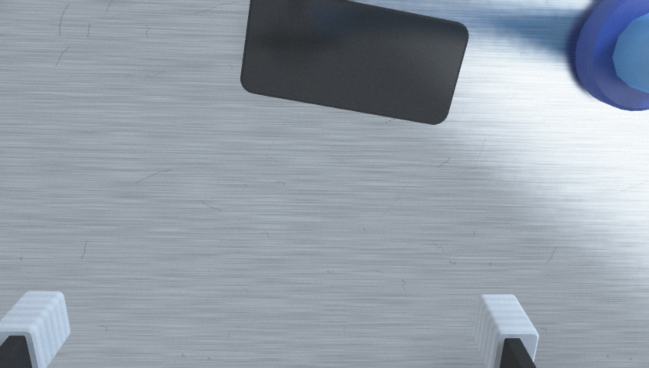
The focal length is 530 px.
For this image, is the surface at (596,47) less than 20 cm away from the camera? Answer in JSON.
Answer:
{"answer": false}
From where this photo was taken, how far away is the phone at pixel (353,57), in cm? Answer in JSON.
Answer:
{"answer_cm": 38.8}
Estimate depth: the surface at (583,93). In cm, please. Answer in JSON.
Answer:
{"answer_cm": 41.3}
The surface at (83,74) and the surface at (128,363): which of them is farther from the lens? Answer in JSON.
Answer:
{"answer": "surface at (128,363)"}
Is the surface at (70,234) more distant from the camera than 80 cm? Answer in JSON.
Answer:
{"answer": false}
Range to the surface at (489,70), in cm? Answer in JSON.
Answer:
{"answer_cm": 40.4}
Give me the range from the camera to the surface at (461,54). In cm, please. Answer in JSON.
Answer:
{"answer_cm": 39.0}
